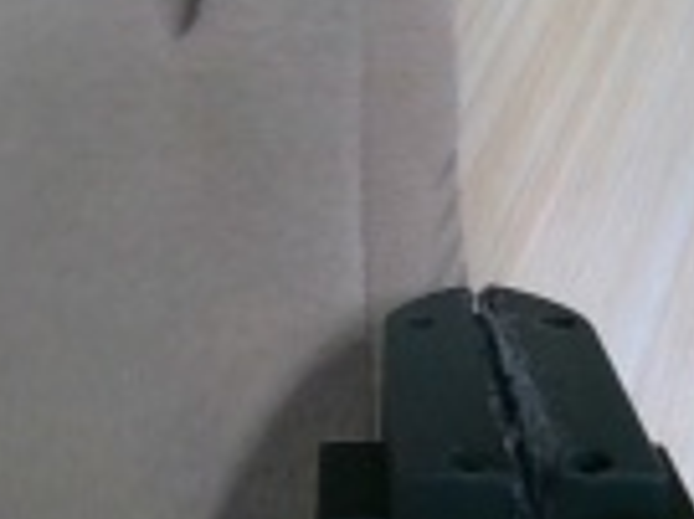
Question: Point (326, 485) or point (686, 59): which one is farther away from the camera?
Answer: Point (686, 59)

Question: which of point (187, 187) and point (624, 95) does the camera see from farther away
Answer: Point (624, 95)

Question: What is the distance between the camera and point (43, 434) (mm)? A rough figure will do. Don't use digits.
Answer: Ninety-five millimetres

